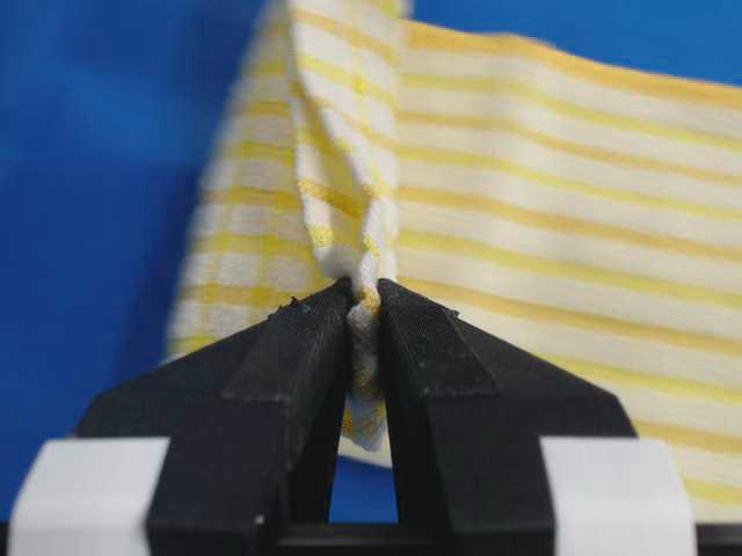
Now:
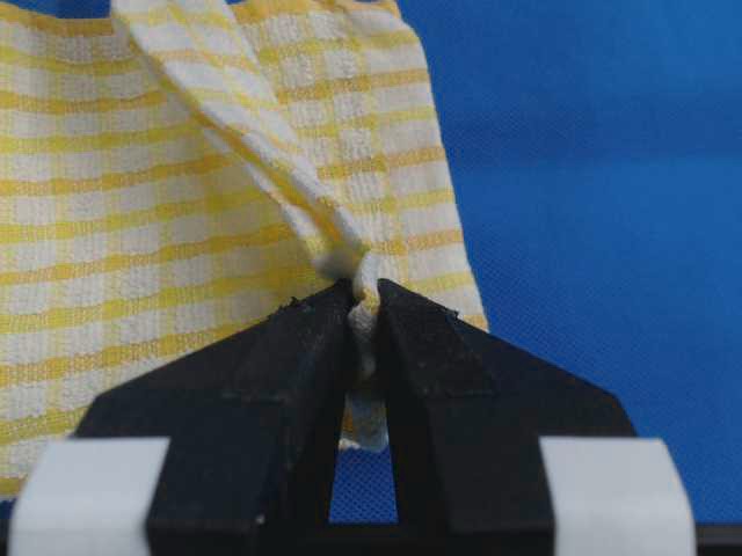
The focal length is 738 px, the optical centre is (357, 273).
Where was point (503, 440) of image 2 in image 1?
on the gripper
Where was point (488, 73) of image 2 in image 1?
out of view
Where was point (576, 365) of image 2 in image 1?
on the gripper
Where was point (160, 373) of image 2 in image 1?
on the gripper
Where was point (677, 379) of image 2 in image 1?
on the gripper
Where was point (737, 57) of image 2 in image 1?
out of view
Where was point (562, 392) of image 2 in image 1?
on the gripper
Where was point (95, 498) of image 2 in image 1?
on the gripper
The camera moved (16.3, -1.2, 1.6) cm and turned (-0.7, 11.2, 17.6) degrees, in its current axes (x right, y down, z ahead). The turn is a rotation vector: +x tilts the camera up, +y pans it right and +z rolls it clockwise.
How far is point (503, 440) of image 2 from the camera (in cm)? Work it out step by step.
Same point in image 1: it moves with the camera, so can't triangulate
Depth by eye ≈ 7.9 cm
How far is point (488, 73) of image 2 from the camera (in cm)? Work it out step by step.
Same point in image 1: out of view, so can't triangulate
Depth by eye ≈ 23.3 cm
